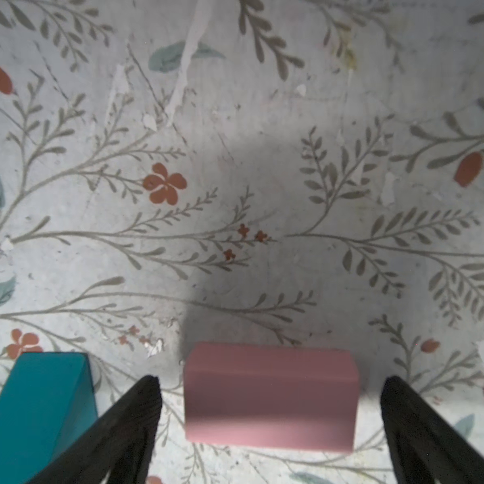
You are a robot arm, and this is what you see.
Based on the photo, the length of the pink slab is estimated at 5.9 cm.
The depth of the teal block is 10.0 cm.
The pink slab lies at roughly 9.2 cm from the camera.
